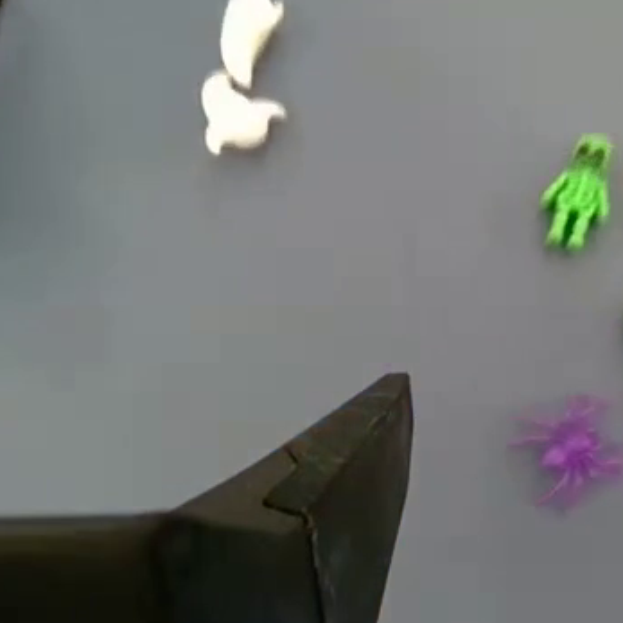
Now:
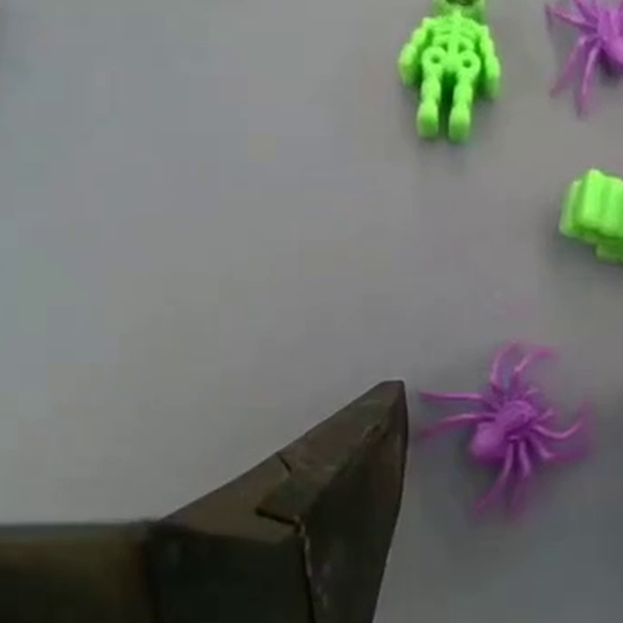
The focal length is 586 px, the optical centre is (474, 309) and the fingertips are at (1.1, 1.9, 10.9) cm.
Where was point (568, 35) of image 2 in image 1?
out of view
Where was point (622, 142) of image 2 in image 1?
out of view
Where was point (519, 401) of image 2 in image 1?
[582, 435]
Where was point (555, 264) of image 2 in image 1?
[622, 349]
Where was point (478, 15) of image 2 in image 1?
[601, 173]
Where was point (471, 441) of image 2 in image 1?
[543, 457]
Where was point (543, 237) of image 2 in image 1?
[616, 330]
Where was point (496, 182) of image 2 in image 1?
[591, 286]
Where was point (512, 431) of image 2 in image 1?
[573, 454]
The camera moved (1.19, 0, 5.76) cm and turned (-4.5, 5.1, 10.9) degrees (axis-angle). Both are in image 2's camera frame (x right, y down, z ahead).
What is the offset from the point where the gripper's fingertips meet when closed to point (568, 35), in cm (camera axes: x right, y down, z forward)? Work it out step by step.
In image 1: out of view, so can't triangulate
Depth by eye ≈ 12.5 cm
Right of the camera = (x - centre x) * depth / focal length = (568 - 474) * 12.5 / 586 = 2.0 cm
Down from the camera = (y - centre y) * depth / focal length = (35 - 309) * 12.5 / 586 = -5.8 cm
From the fingertips = (right, down, depth) - fingertips = (2.0, -5.8, 12.5) - (1.1, 1.9, 10.9) = (0.9, -7.7, 1.6) cm
Is that point where the fingertips would close? no
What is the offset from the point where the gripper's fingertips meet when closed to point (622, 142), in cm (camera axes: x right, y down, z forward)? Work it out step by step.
In image 1: out of view, so can't triangulate
Depth by eye ≈ 12.2 cm
Right of the camera = (x - centre x) * depth / focal length = (622 - 474) * 12.2 / 586 = 3.1 cm
Down from the camera = (y - centre y) * depth / focal length = (142 - 309) * 12.2 / 586 = -3.5 cm
From the fingertips = (right, down, depth) - fingertips = (3.1, -3.5, 12.2) - (1.1, 1.9, 10.9) = (2.0, -5.4, 1.3) cm
Is that point where the fingertips would close? no
